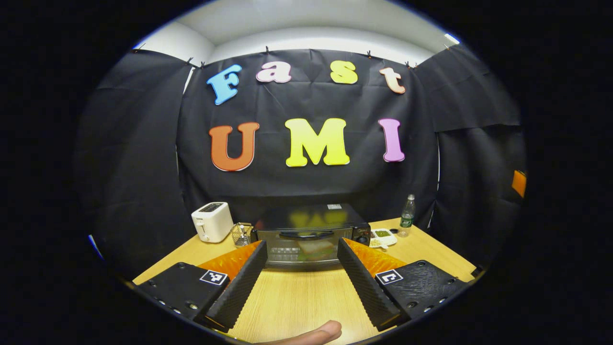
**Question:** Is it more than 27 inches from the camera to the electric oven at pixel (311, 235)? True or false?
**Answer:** false

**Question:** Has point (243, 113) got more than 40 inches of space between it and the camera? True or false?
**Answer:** false

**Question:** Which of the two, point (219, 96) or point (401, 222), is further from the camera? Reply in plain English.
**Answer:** Point (219, 96), I'd say.

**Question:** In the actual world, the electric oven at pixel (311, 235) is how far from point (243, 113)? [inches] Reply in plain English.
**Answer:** 32.6 inches

